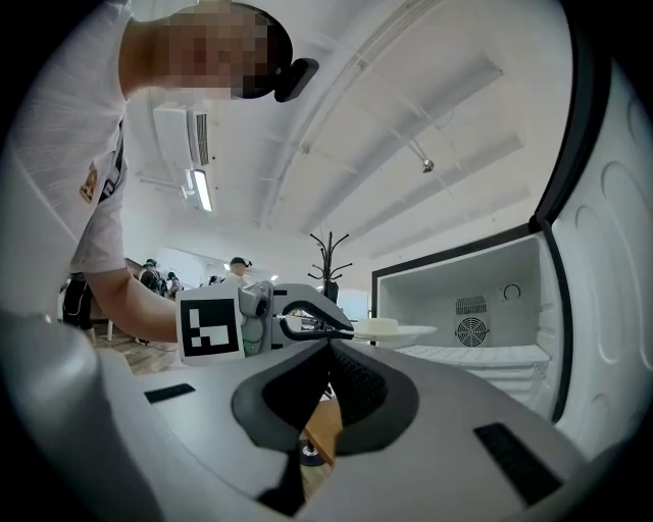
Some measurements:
The surface at (213, 176) is farther from the camera than the fridge at (448, 285) by nine feet.
In camera coordinates, the surface at (435, 148) has a depth of eight feet.
From the viewpoint of this photo, the surface at (219, 232) is seventeen feet away.
